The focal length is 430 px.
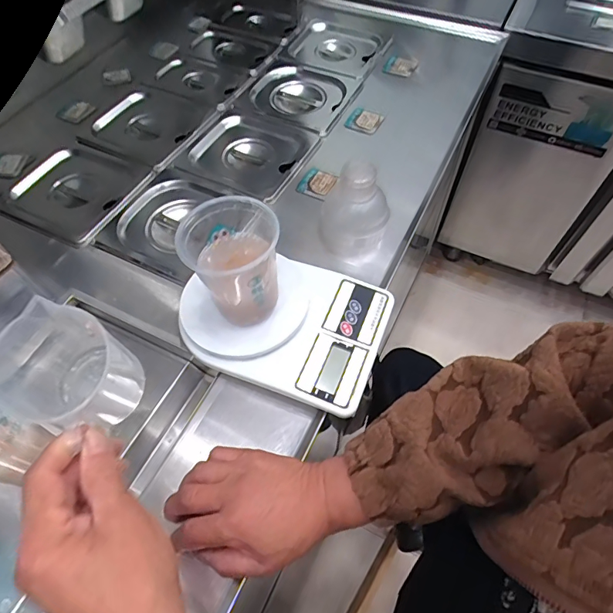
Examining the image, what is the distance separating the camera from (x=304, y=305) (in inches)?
18.49

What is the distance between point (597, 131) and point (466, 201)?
14.29 inches

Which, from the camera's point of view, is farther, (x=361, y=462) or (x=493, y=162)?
(x=493, y=162)

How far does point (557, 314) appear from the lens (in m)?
1.44

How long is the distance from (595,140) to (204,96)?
0.80 metres

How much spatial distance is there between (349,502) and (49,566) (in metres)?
0.21

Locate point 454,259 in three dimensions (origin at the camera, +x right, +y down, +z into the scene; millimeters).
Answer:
(534, -172, 1569)

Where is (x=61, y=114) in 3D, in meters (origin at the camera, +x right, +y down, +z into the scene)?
(-0.403, -0.315, 0.714)

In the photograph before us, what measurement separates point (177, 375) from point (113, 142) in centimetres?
40.7

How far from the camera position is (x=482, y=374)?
12.85 inches

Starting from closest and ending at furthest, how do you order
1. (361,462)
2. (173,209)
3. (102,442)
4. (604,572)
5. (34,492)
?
(604,572) → (34,492) → (102,442) → (361,462) → (173,209)

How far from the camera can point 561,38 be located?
820 mm

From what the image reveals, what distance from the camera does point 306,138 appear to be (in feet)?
2.27

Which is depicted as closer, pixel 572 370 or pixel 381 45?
pixel 572 370

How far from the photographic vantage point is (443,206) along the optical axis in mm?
1256

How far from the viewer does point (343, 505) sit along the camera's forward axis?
13.71 inches

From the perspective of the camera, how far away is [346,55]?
0.85 meters

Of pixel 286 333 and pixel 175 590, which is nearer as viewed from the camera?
pixel 175 590

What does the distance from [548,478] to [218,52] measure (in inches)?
35.21

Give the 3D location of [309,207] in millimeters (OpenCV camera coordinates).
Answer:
(4, -142, 620)

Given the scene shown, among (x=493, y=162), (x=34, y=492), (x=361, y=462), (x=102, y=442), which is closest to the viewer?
(x=34, y=492)

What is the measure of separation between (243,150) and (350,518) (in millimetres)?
540

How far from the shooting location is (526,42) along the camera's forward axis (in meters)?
0.85
